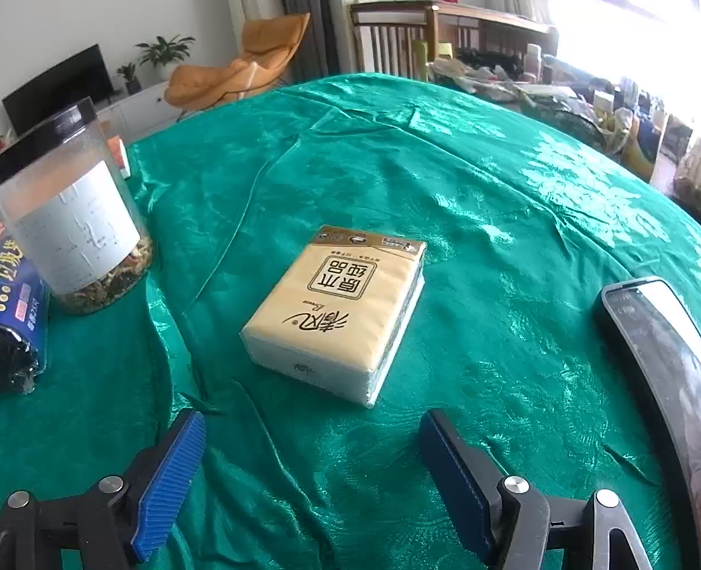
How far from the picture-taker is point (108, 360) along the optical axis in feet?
0.459

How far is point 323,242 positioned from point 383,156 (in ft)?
0.488

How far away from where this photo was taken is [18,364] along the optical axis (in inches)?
4.52

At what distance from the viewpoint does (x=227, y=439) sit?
0.363 feet

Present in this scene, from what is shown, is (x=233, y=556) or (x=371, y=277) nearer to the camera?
(x=233, y=556)

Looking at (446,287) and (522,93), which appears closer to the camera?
(446,287)

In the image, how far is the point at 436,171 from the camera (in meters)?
0.238

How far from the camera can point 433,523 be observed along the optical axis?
8.6cm

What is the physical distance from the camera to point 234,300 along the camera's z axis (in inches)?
6.37

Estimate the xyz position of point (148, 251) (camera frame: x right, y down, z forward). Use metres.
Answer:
(-0.126, -0.024, 0.190)

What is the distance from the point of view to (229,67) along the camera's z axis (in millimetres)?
1420

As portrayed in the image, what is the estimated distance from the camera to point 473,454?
82 millimetres

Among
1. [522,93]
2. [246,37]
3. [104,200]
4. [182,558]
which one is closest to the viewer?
[182,558]

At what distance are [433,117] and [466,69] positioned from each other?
52.2 centimetres

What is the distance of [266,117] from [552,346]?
0.387 m

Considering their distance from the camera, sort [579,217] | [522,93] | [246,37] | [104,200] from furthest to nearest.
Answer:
[246,37], [522,93], [579,217], [104,200]

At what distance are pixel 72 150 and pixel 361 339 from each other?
6.53 inches

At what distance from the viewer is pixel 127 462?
10.2 cm

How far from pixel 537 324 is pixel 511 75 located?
835mm

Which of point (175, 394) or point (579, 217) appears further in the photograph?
point (579, 217)

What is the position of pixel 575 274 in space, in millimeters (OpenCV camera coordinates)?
(122, -9, 158)

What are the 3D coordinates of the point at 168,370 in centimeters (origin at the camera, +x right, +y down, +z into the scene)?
(-7.2, 3.3, 12.1)

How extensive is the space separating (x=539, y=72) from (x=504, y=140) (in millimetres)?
699
